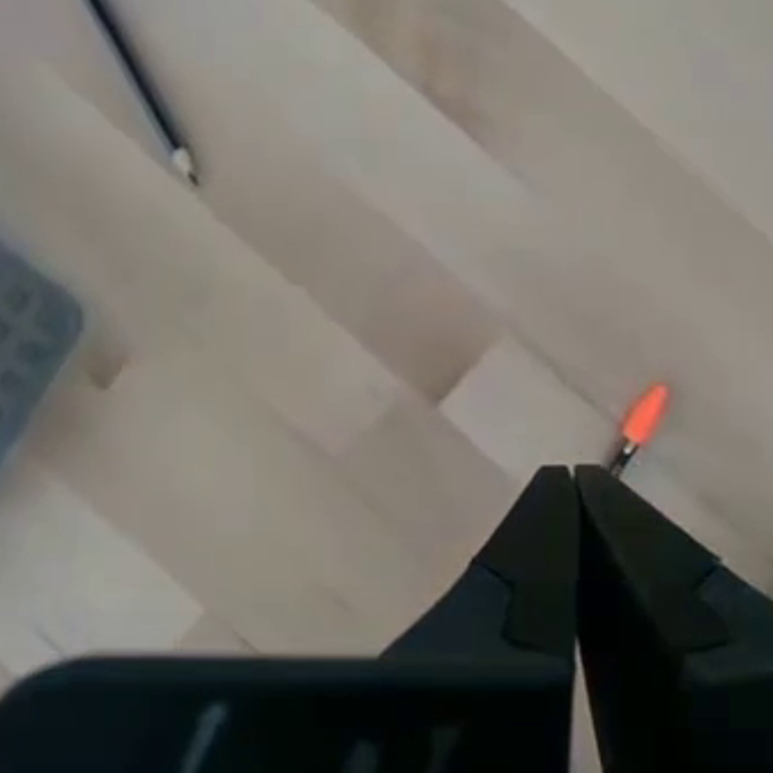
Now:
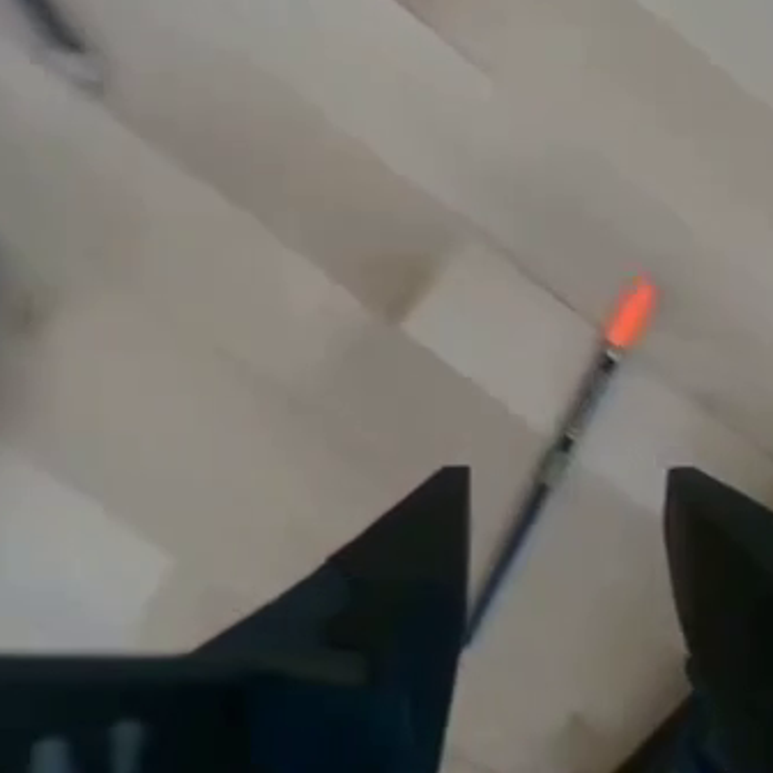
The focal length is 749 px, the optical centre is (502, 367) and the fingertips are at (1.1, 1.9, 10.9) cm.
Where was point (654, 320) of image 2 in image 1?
[665, 420]
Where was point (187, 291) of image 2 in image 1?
[249, 361]
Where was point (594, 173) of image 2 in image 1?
[619, 286]
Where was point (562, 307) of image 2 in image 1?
[583, 402]
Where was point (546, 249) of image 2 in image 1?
[573, 349]
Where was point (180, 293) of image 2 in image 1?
[243, 363]
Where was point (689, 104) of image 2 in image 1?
[704, 233]
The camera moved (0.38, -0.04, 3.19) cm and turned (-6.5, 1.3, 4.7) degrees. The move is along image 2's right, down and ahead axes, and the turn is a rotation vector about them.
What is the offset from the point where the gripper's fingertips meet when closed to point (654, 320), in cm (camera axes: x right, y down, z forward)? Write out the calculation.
In image 1: (665, 420)
Lens distortion: small
Without the rotation = (665, 420) rotated by (6.5, -1.3, -4.7) degrees = (647, 322)
Shift in x = 647 - 654 = -7 px, too small to triangulate
Depth ≈ 27.6 cm
Right of the camera = (x - centre x) * depth / focal length = (654 - 502) * 27.6 / 749 = 5.6 cm
Down from the camera = (y - centre y) * depth / focal length = (320 - 367) * 27.6 / 749 = -1.7 cm
Offset = (right, down, depth) - fingertips = (5.6, -1.7, 27.6) - (1.1, 1.9, 10.9) = (4.5, -3.6, 16.7) cm
Would closing now pinch that exact spot? no
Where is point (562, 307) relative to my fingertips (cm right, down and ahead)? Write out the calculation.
In image 1: (583, 402)
Lens distortion: small
Without the rotation = (583, 402) rotated by (6.5, -1.3, -4.7) degrees = (565, 311)
Shift in y = 311 - 307 = 4 px, too small to triangulate
Depth ≈ 27.8 cm
Right of the camera = (x - centre x) * depth / focal length = (562 - 502) * 27.8 / 749 = 2.2 cm
Down from the camera = (y - centre y) * depth / focal length = (307 - 367) * 27.8 / 749 = -2.2 cm
Offset = (right, down, depth) - fingertips = (2.2, -2.2, 27.8) - (1.1, 1.9, 10.9) = (1.1, -4.1, 16.9) cm
Would closing now pinch that exact spot? no
